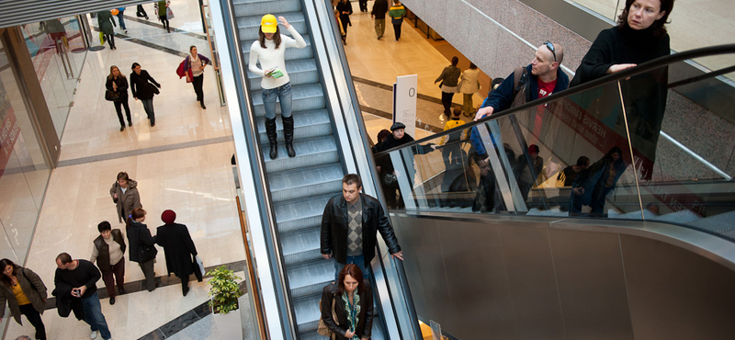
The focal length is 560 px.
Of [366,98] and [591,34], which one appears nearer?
[591,34]

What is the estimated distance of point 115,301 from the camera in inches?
330

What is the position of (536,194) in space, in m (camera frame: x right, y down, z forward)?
(1.21, 0.18, 4.02)

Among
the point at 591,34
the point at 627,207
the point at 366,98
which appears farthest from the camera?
the point at 366,98

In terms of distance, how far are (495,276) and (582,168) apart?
1.69 metres

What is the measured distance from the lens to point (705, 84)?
250 centimetres

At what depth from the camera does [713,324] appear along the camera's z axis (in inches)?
102

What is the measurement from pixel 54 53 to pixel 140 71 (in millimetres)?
3122

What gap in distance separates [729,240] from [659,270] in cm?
44

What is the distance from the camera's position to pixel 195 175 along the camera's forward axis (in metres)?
11.4

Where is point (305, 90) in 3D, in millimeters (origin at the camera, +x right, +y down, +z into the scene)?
(-828, -1061, 7449)

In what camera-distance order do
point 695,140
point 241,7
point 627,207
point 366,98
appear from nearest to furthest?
1. point 695,140
2. point 627,207
3. point 241,7
4. point 366,98

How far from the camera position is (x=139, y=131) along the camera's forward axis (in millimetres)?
13062

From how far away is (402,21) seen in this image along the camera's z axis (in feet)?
63.5

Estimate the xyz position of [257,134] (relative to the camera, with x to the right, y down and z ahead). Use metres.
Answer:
(-1.29, -0.41, 6.54)

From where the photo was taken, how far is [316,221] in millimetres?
6445

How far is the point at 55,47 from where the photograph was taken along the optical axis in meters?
14.1

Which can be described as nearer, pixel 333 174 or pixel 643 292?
pixel 643 292

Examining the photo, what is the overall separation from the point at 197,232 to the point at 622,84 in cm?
831

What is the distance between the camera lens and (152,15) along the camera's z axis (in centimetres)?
2019

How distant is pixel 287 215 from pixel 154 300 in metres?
3.36

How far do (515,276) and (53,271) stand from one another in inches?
297

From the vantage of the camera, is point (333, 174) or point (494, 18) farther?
point (494, 18)
